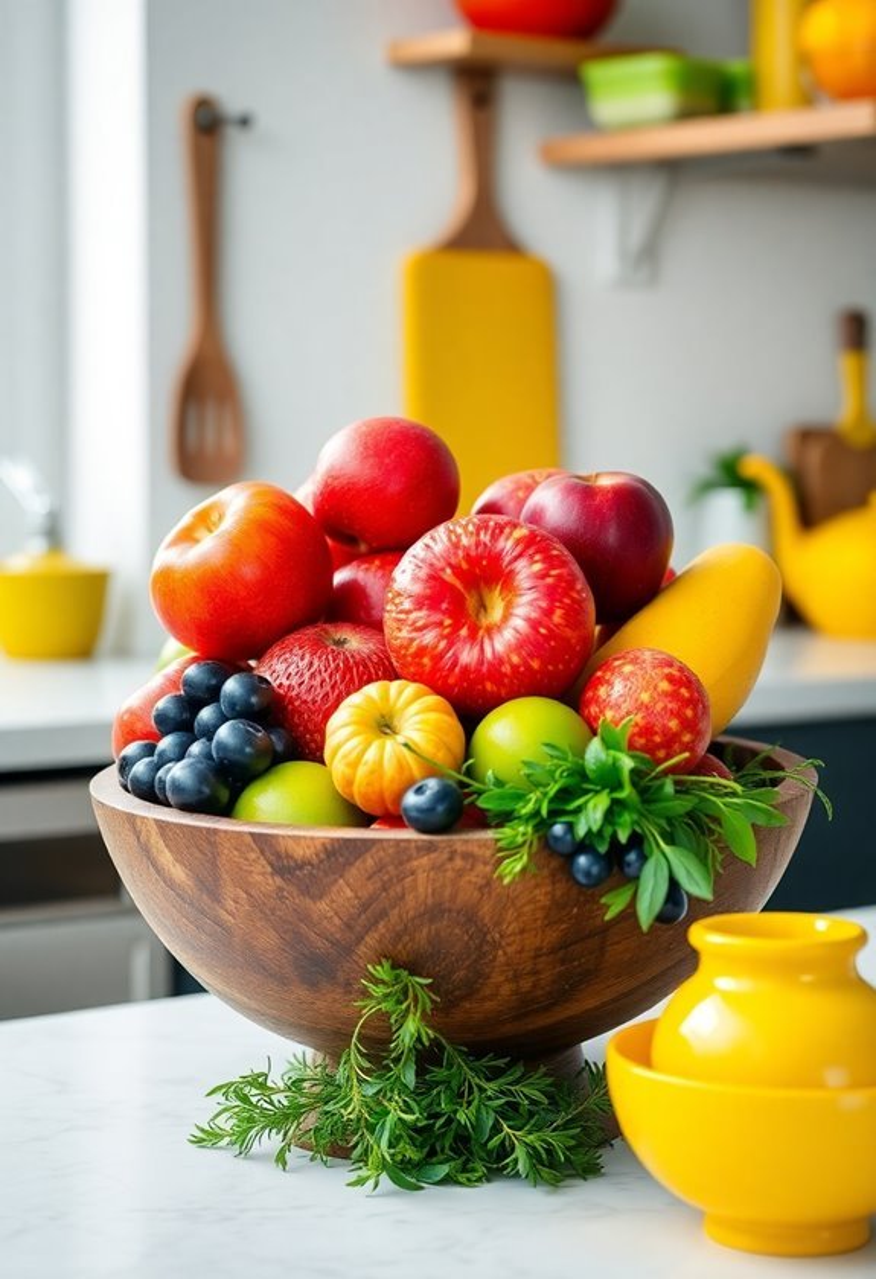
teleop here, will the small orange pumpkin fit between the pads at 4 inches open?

Yes.

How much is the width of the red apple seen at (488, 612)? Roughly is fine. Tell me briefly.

Something like 3 inches.

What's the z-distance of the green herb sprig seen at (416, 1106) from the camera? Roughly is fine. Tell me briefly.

About 42 inches from the camera.

